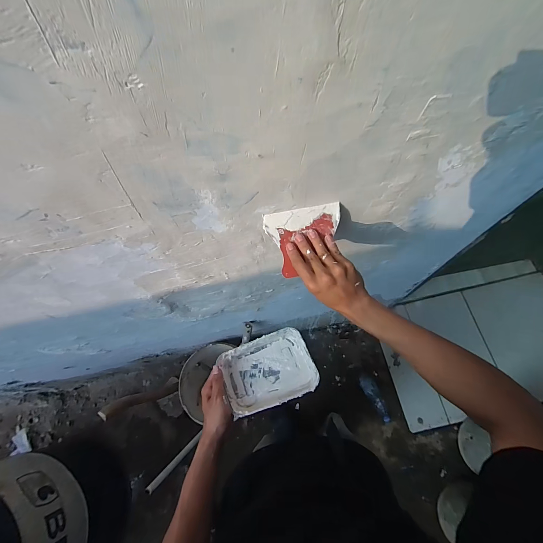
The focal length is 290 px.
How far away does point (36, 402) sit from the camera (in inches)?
60.15

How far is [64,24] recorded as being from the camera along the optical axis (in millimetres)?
192

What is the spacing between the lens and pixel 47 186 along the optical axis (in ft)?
1.017

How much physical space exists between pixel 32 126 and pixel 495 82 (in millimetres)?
468

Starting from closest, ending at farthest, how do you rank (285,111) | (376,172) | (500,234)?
1. (285,111)
2. (376,172)
3. (500,234)

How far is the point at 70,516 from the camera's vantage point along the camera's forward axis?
3.365ft

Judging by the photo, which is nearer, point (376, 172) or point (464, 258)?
point (376, 172)

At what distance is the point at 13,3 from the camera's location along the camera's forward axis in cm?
17.9

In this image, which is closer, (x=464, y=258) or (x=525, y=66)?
(x=525, y=66)

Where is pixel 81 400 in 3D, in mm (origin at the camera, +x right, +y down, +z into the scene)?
(-1046, 708, 1576)

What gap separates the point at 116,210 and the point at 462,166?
0.512 metres

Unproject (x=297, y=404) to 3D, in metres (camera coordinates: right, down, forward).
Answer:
(0.137, 0.698, 1.507)

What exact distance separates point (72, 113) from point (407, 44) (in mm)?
298

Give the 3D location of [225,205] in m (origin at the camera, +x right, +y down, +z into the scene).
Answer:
(-0.066, -0.094, 0.408)

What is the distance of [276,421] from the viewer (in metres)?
1.430

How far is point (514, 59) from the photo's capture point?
29.3 centimetres

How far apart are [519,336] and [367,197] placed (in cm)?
174.1

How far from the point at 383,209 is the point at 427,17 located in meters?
0.302

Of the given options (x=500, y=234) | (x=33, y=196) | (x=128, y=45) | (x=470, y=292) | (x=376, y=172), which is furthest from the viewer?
(x=470, y=292)

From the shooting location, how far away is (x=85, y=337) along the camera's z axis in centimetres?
85.2

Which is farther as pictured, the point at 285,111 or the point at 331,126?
the point at 331,126

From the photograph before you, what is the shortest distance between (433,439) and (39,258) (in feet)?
5.773

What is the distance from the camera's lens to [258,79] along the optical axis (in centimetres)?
25.4
